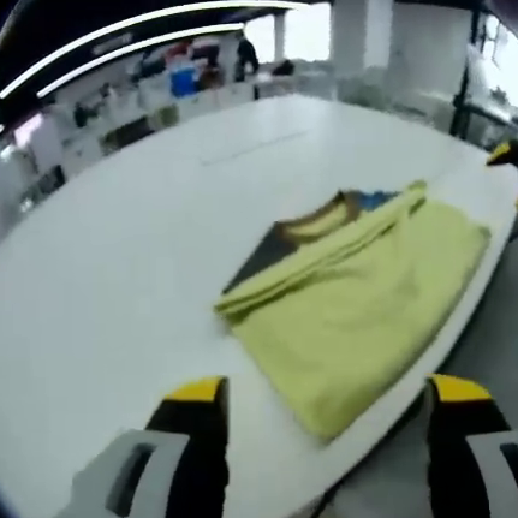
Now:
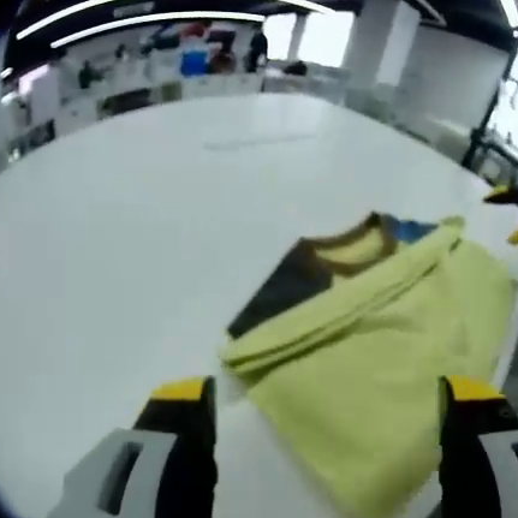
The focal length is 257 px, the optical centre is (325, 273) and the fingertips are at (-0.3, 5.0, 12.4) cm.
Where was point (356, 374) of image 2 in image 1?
[311, 312]
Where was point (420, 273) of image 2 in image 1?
[377, 233]
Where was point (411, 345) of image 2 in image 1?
[365, 289]
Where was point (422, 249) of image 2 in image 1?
[381, 213]
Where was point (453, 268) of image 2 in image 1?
[412, 225]
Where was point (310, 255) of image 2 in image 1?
[282, 233]
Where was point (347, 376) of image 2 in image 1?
[304, 314]
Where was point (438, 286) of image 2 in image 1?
[395, 241]
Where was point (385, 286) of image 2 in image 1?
[340, 246]
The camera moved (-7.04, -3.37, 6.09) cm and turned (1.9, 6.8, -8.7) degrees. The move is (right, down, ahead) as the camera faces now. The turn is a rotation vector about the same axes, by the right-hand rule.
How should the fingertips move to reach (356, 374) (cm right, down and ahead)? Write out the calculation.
Match in image 1: (311, 312)
Lens distortion: small
With the camera's turn undone = (311, 312) rotated by (-1.9, -6.8, 8.7) degrees = (273, 316)
Disparity in x = 273 - 356 = -83 px
Pixels from centre = 273 - 325 = -52 px
Depth = (focal length * move right - pixels from centre * move ahead) / disparity = (257 * (-7.04) - (-52) * 6.09) / (-83) = (-1809.28 - (-316.68)) / (-83) = -1492.6 / (-83) = 18.0 cm
Right of the camera: about 2.3 cm
Down from the camera: about 7.5 cm
Offset = (right, down, depth) - fingertips = (2.3, 7.5, 18.0) - (-0.3, 5.0, 12.4) = (2.6, 2.5, 5.6) cm
Between the fingers? no
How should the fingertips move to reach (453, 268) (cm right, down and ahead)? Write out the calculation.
Match in image 1: (412, 225)
Lens distortion: too large to triangulate
Depth by eye: about 29.5 cm
Right of the camera: about 16.2 cm
Down from the camera: about -0.6 cm
Offset = (right, down, depth) - fingertips = (16.2, -0.6, 29.5) - (-0.3, 5.0, 12.4) = (16.5, -5.6, 17.1) cm
Between the fingers? no
